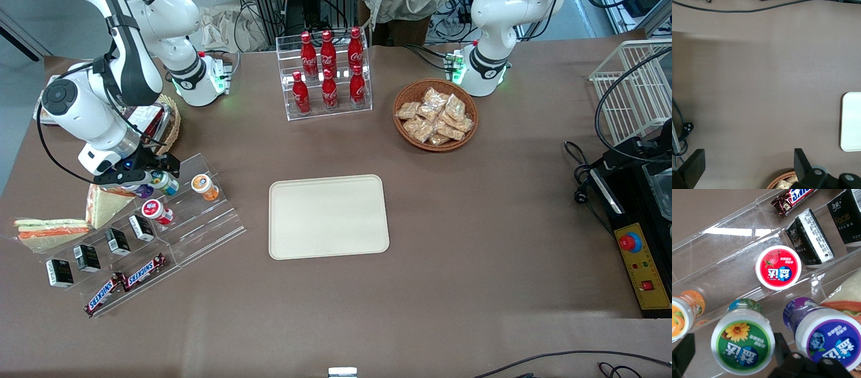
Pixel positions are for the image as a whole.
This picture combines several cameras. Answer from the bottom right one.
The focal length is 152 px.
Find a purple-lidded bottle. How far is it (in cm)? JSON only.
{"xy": [830, 335], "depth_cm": 12.3}
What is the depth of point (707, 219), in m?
0.34
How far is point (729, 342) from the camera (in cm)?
12.6
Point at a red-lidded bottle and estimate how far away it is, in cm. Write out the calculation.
Position in the image: (778, 267)
Endpoints: (757, 278), (799, 257)
Size in pixels = √((799 - 757)² + (278 - 257)²) = 47 px
Real size ≈ 5.5 cm
Depth = focal length · real size / size in pixels = 152 · 5.5 / 47 = 17.8 cm
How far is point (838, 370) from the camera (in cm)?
8.5
